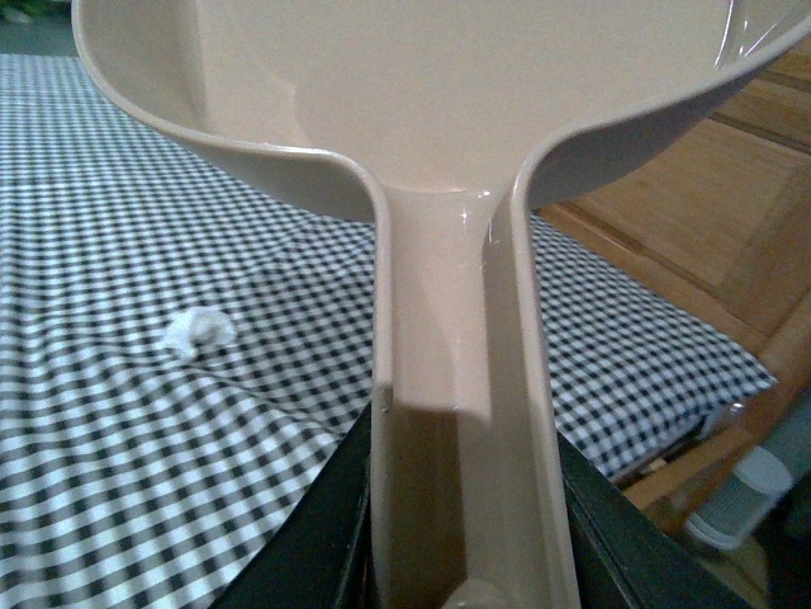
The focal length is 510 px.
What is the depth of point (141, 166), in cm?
76.3
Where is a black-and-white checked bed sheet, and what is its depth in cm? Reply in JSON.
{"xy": [114, 229], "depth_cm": 62.2}
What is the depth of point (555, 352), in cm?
57.6
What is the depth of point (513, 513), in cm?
7.7
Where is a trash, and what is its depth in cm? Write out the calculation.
Position in the image: (198, 329)
Opposite edges: (158, 348), (227, 317)
Apparent size = sqrt((227 - 158)^2 + (348 - 317)^2) = 76 px
True size ≈ 7.3 cm
Distance = focal length * true size / apparent size = 510 * 7.3 / 76 = 49.0 cm
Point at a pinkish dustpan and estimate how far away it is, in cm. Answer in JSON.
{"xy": [458, 114], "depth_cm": 17.6}
